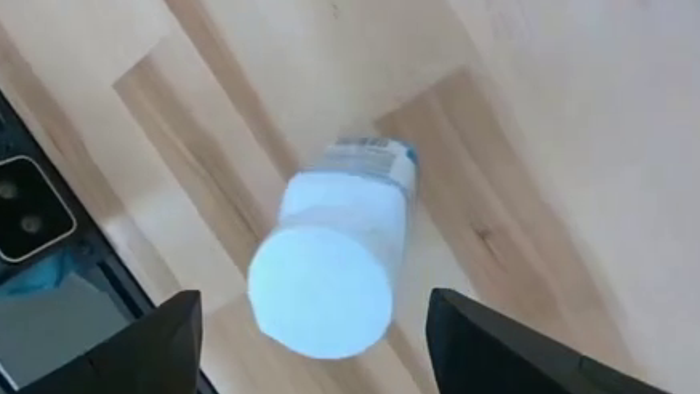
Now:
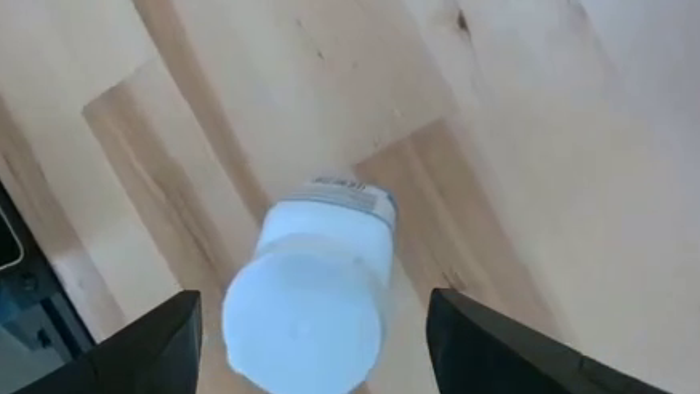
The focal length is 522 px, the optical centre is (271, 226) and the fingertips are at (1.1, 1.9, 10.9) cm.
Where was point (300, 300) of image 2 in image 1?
[318, 271]
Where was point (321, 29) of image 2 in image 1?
out of view
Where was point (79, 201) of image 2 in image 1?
[120, 171]
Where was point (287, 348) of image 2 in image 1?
[310, 313]
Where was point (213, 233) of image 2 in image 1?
[247, 195]
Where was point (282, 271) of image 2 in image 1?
[301, 245]
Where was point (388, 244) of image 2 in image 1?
[403, 208]
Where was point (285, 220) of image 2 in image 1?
[306, 192]
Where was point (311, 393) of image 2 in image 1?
[338, 349]
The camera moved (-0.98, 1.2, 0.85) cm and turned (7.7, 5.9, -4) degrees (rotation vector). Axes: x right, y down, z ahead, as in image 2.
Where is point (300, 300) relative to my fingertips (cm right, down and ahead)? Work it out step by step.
In image 1: (318, 271)
Lens distortion: small
Corrected for the turn = (318, 271) rotated by (-7.7, -5.9, 4) degrees = (259, 344)
Disparity in y = 344 - 300 = 44 px
Pixels from centre = 344 - 226 = 118 px
Depth = (focal length · move down - pixels from centre · move ahead) / disparity = (522 · 1.2 - 118 · 0.85) / 44 = (626.4 - 100.3) / 44 = 526.1 / 44 = 12.0 cm
Right of the camera = (x - centre x) · depth / focal length = (300 - 271) · 12.0 / 522 = 0.7 cm
Down from the camera = (y - centre y) · depth / focal length = (300 - 226) · 12.0 / 522 = 1.7 cm
Offset = (right, down, depth) - fingertips = (0.7, 1.7, 12.0) - (1.1, 1.9, 10.9) = (-0.4, -0.2, 1.1) cm
Between the fingers? maybe
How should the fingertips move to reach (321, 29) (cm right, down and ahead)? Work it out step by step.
In image 1: out of view, so can't triangulate
Depth ≈ 18.7 cm
Right of the camera = (x - centre x) · depth / focal length = (321 - 271) · 18.7 / 522 = 1.8 cm
Down from the camera = (y - centre y) · depth / focal length = (29 - 226) · 18.7 / 522 = -7.1 cm
Offset = (right, down, depth) - fingertips = (1.8, -7.1, 18.7) - (1.1, 1.9, 10.9) = (0.7, -9.0, 7.8) cm
Between the fingers? no
